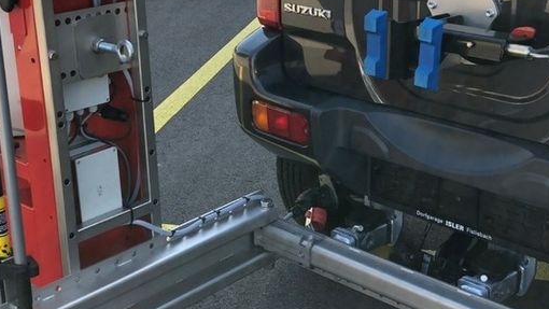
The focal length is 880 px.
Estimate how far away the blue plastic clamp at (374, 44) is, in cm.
272.7
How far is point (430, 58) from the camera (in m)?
2.57
